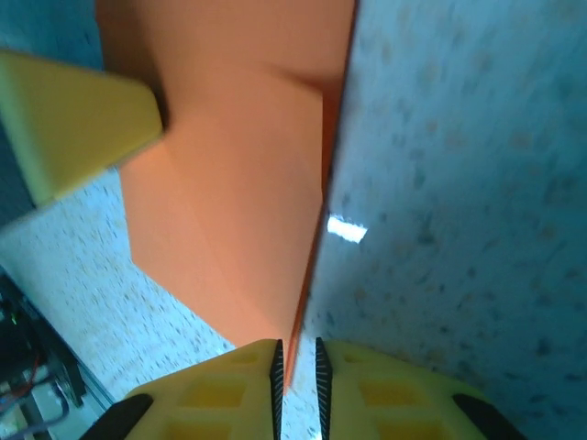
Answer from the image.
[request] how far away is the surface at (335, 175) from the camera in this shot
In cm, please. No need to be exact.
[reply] 8
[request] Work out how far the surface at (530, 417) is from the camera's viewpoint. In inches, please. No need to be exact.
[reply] 3
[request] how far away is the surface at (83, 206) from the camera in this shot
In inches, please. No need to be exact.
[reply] 7
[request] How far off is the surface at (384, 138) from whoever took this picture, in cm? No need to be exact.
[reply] 7
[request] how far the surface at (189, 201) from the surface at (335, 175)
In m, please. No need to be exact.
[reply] 0.06
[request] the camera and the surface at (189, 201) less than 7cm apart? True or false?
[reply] false
